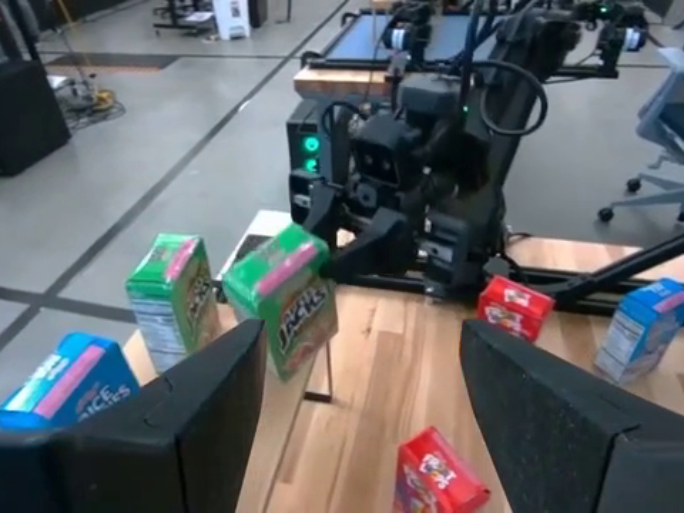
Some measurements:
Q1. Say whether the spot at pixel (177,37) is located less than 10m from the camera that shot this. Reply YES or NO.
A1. YES

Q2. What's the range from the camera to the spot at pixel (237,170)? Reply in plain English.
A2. 2.92m or so.

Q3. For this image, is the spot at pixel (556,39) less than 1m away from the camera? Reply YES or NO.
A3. YES

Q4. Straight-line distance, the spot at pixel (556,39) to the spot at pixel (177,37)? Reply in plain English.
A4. Roughly 5.98m.

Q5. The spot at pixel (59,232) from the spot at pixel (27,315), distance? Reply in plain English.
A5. I'd say 0.64m.

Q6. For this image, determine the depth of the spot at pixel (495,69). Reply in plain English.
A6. The camera is 0.52m from the spot at pixel (495,69).

